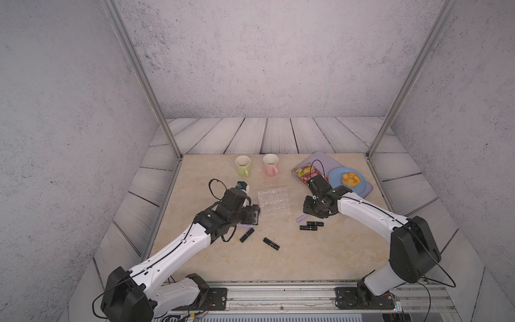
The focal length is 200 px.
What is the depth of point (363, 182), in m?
1.07
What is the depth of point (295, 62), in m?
0.88
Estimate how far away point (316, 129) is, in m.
1.13
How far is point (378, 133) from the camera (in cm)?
114.1
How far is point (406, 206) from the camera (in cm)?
95.9
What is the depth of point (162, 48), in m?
0.83
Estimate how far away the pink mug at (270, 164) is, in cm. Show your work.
Edges: (270, 153), (270, 176)
Real size ~ 12.4 cm
Size in the image = 176 - 153 = 23 px
Distance = focal length * real size / size in the image = 200 * 12.4 / 23 = 107.8 cm
